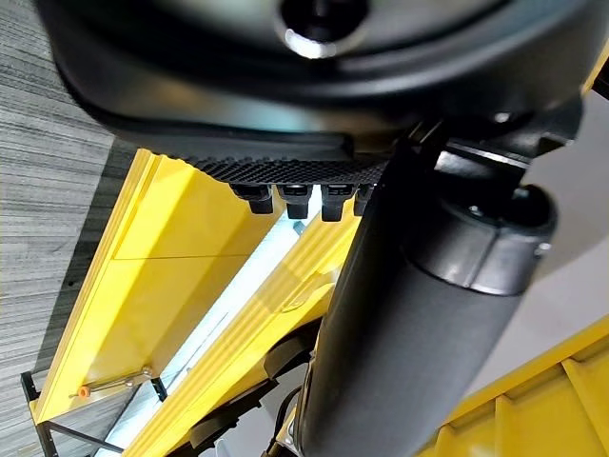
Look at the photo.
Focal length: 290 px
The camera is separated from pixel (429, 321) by 57 mm.
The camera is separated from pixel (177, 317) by 1010 mm.
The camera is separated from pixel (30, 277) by 791 mm.
